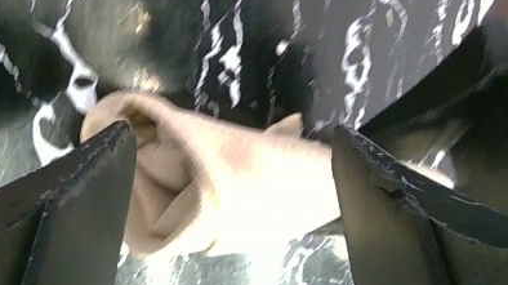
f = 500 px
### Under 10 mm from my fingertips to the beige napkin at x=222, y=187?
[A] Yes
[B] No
B

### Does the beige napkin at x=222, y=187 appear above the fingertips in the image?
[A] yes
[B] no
B

